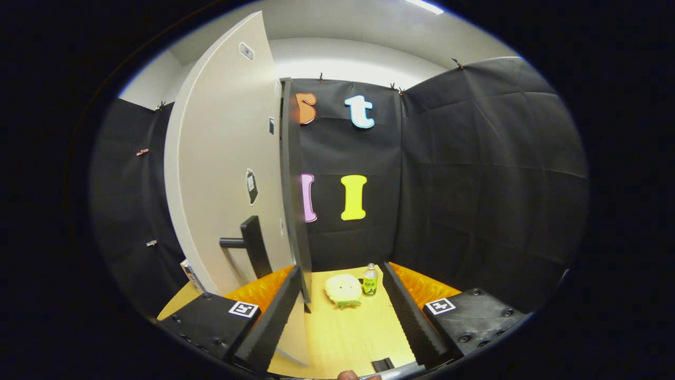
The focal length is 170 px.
The small green-labelled bottle located at (370, 281) appears at a camera distance of 27.2 inches.
The point at (369, 95) lies at roughly 38.2 inches from the camera.
The point at (365, 262) sits 45.8 inches from the camera.
The range from the camera to the point at (439, 243) is 33.3 inches.
The depth of the point at (403, 221) is 44.2 inches.
